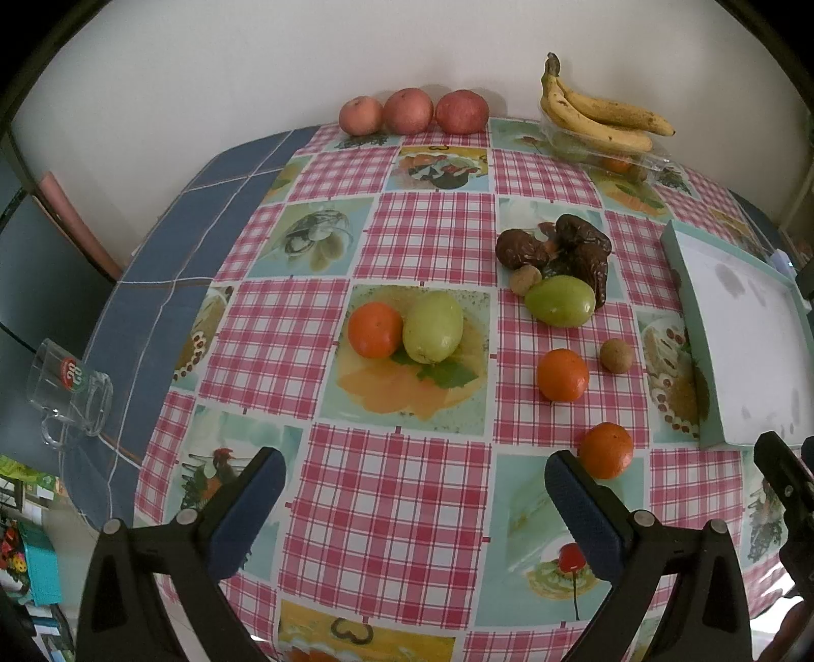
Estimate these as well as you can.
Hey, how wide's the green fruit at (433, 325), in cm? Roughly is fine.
approx. 4cm

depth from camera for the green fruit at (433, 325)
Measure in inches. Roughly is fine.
approx. 8in

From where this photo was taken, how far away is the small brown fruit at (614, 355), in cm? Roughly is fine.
approx. 18cm

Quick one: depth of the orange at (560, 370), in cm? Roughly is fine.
approx. 18cm

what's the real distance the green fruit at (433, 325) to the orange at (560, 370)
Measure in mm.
approx. 85mm

